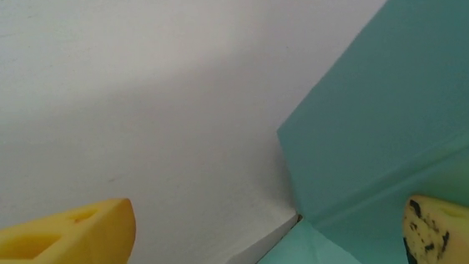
Input: Please find the distance between the box at pixel 401,109 and the gripper's fingertips. Give it in millimetres.
Output: roughly 46 mm
